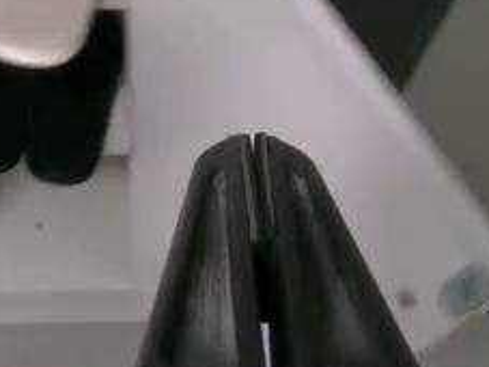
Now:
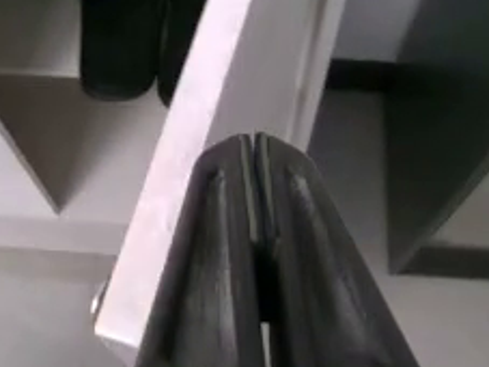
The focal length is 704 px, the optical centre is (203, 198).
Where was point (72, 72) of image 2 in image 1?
out of view
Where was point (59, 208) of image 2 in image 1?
out of view
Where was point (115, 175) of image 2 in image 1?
out of view
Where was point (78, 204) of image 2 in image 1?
out of view
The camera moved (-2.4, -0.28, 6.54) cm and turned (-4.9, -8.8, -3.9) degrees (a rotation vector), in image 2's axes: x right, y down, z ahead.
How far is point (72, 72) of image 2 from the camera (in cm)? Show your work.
Match in image 1: out of view, so can't triangulate
Estimated depth ≈ 74.3 cm
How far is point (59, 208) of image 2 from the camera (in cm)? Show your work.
Match in image 1: out of view, so can't triangulate
Estimated depth ≈ 95.1 cm
